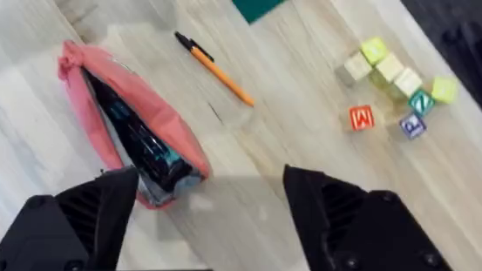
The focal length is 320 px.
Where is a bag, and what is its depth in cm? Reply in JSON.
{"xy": [148, 109], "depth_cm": 35.1}
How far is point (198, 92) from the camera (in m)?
0.439
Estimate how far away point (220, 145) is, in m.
0.437
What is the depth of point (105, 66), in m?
0.349
